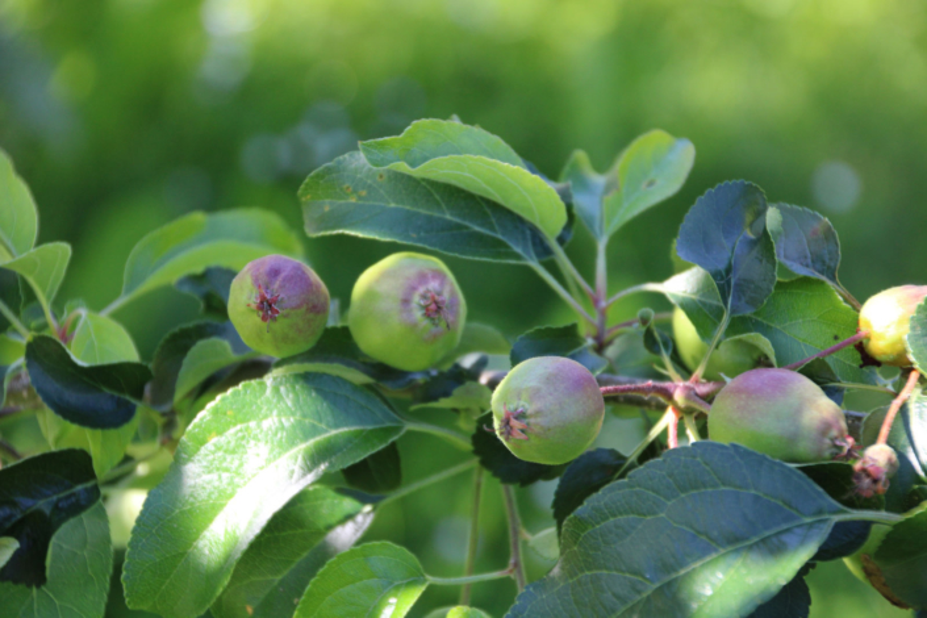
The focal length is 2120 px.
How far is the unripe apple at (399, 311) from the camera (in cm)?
59.4
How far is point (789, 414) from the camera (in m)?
0.531
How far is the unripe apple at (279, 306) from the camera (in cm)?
58.0
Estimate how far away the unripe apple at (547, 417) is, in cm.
53.7
